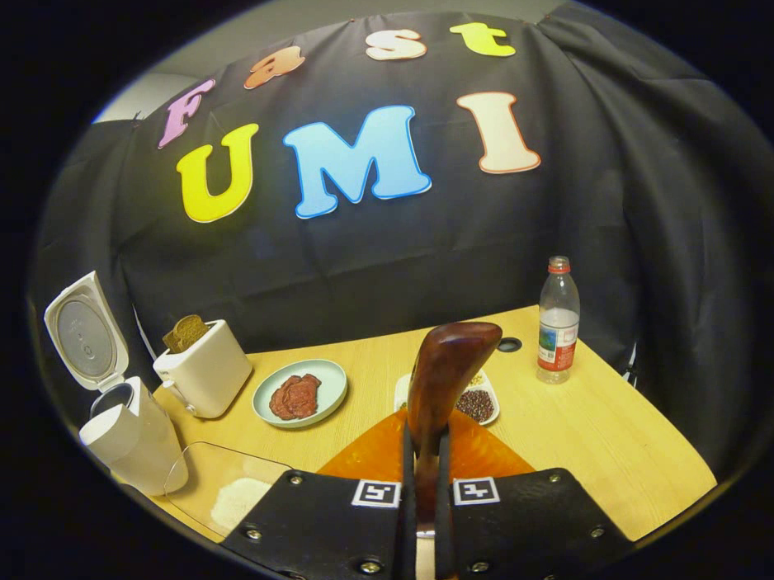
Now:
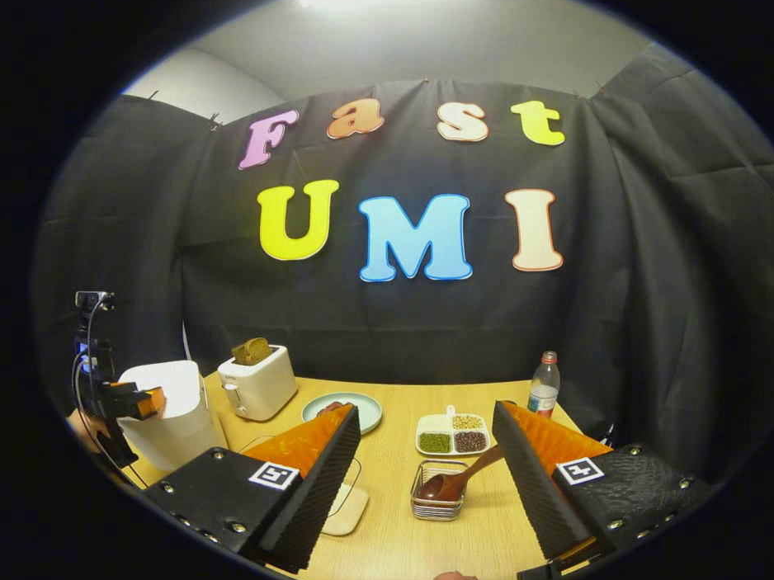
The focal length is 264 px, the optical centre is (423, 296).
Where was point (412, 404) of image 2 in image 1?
[388, 362]
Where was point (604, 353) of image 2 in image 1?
[611, 267]
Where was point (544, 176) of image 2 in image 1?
[499, 82]
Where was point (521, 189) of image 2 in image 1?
[475, 93]
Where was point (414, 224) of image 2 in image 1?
[351, 144]
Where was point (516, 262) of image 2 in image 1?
[484, 165]
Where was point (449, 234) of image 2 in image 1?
[395, 145]
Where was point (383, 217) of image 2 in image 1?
[313, 144]
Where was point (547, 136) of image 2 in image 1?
[495, 49]
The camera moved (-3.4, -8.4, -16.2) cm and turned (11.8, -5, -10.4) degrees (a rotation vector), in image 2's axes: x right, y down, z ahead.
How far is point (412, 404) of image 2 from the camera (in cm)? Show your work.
Same point in image 1: (388, 362)
Lens distortion: too large to triangulate
Depth by eye ~ 65.9 cm
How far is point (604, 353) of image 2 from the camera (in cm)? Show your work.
Same point in image 1: (611, 267)
Lens distortion: too large to triangulate
Depth by eye ~ 67.7 cm
